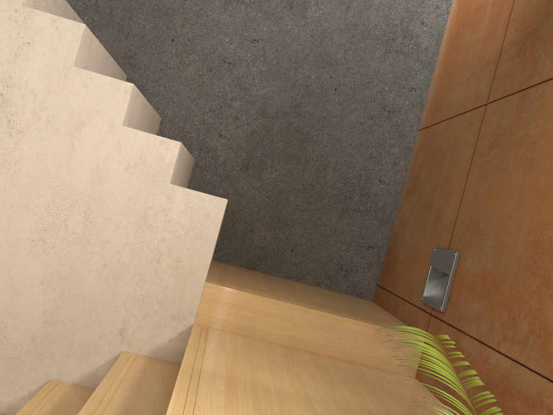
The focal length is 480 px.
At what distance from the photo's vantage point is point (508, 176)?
1.81m

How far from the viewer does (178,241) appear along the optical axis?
2.01 m

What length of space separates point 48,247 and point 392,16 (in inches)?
90.9

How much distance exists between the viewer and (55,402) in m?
1.79

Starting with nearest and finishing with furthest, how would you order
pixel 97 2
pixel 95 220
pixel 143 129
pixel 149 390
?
1. pixel 149 390
2. pixel 95 220
3. pixel 143 129
4. pixel 97 2

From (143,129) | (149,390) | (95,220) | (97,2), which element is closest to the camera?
(149,390)

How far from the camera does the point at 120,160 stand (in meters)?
1.98

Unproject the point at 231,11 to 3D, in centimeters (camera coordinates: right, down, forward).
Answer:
(-27, -115, 282)

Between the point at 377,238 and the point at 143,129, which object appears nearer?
the point at 143,129

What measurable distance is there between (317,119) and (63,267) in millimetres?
1635

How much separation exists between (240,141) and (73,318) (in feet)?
4.44

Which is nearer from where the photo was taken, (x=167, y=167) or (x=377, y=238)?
(x=167, y=167)

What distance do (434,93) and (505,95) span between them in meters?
0.85

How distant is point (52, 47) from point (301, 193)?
1.51 meters

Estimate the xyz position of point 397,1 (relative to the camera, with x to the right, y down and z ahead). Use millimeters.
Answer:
(737, -1250, 2913)

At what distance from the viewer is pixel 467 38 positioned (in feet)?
8.38

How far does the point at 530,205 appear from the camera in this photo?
64.3 inches

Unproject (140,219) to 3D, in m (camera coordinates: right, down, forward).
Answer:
(-0.57, 0.05, 1.99)

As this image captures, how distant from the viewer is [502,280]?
168 cm

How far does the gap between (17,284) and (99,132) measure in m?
0.70

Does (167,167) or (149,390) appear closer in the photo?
(149,390)

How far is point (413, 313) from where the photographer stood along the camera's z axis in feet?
7.54

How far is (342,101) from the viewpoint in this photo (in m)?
2.88
